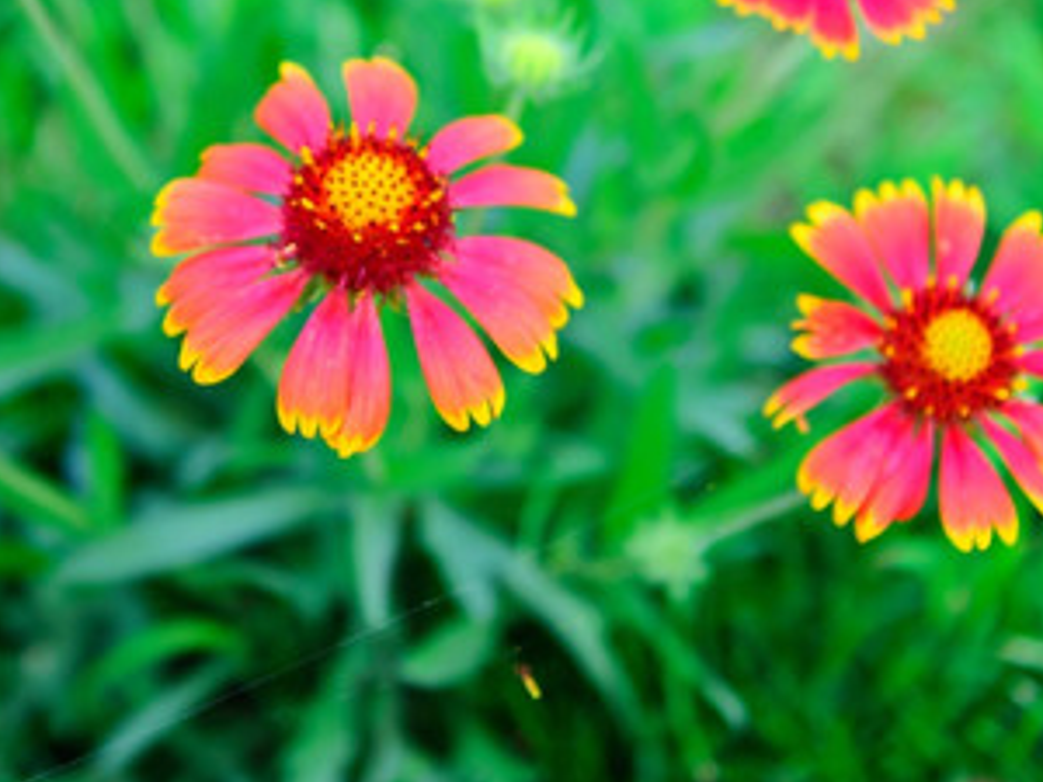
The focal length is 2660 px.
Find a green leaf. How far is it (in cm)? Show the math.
Pixel: (192, 533)
Endpoints: (57, 571), (332, 495)
Size in the image = sqrt((332 - 57)**2 + (571 - 495)**2) = 285 px
True size ~ 5.2 cm
Distance = focal length * true size / size in the image = 2660 * 5.2 / 285 = 48.5 cm
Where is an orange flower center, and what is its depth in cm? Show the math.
Pixel: (366, 213)
Endpoints: (283, 203), (450, 224)
Size in the image = sqrt((450 - 283)**2 + (224 - 203)**2) = 168 px
True size ~ 2.4 cm
Distance = focal length * true size / size in the image = 2660 * 2.4 / 168 = 38.0 cm
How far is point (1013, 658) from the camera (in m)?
0.498
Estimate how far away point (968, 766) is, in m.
0.494
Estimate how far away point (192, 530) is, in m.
0.486
